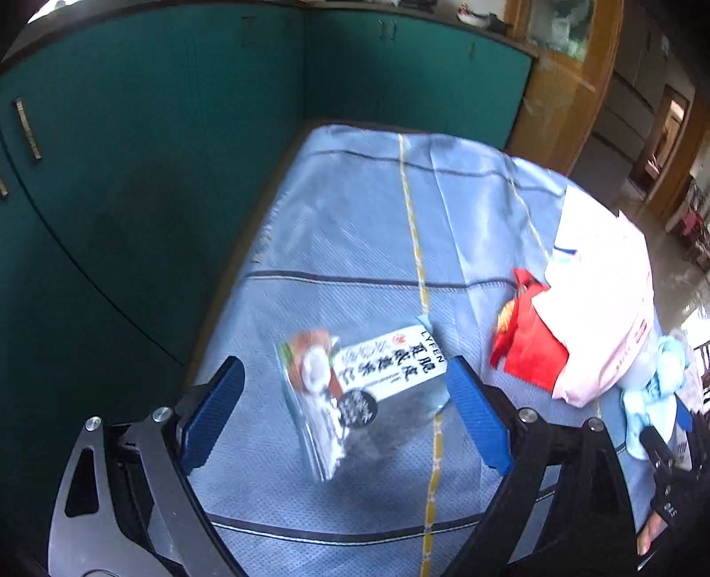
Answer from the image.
[request] depth from camera for the point at (x=147, y=108)
Options: 0.198 meters | 0.297 meters
[reply] 0.297 meters
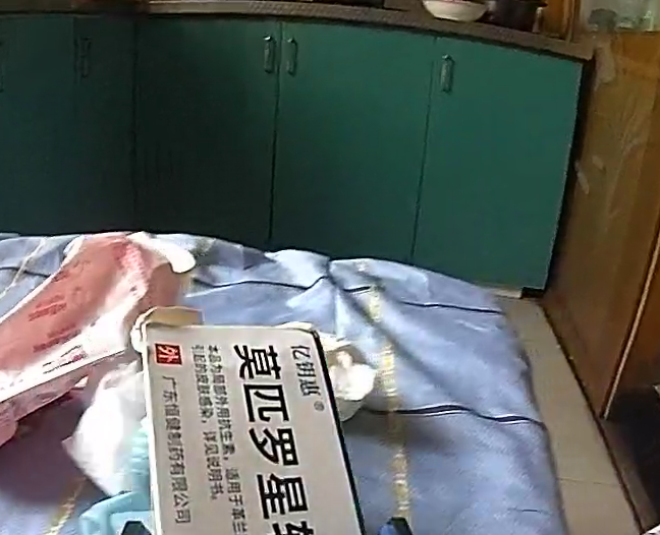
[request] depth from camera for the point at (x=507, y=74)
Options: 3.546 meters | 7.757 meters | 0.741 meters | 1.621 meters
[reply] 1.621 meters
